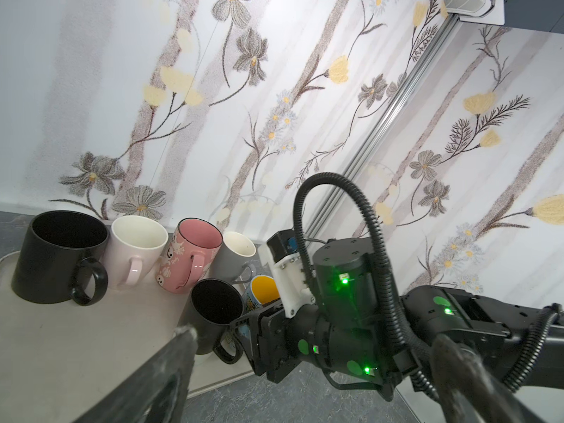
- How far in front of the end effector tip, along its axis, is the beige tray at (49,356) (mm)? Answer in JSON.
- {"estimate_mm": 127}
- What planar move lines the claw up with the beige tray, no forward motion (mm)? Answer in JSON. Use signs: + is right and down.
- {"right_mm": -322, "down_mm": 194}
